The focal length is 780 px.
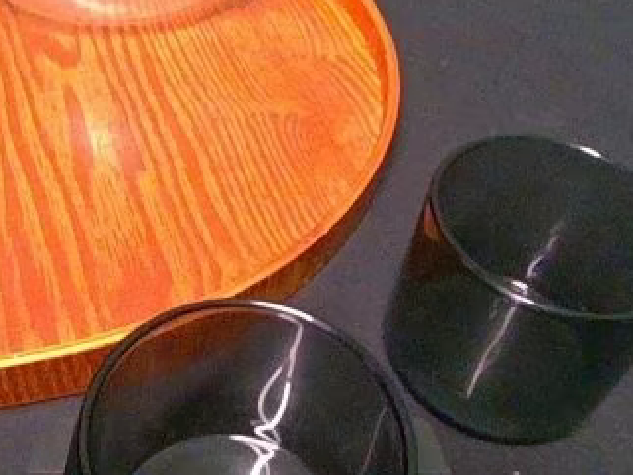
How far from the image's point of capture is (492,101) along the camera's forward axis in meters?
0.34

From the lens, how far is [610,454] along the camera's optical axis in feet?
0.75

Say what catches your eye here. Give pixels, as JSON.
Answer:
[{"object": "glass", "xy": [243, 405]}]

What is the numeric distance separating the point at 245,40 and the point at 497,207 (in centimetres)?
15.1

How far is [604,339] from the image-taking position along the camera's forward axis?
19.3cm

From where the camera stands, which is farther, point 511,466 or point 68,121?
point 68,121

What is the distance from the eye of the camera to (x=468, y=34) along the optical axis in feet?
1.23

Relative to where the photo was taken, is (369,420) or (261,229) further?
(261,229)

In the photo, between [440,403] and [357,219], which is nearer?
[440,403]

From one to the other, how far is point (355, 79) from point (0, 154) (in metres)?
0.15

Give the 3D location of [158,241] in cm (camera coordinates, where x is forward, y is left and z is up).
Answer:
(25.3, 5.2, -0.1)

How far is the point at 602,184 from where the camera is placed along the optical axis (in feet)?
0.76

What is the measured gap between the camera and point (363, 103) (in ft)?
1.05

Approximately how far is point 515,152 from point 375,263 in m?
0.06

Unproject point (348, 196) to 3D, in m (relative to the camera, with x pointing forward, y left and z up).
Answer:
(0.261, -0.010, 0.014)

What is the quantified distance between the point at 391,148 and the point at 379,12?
0.274ft

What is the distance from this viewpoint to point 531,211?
0.25 m

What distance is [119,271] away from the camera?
0.797 ft
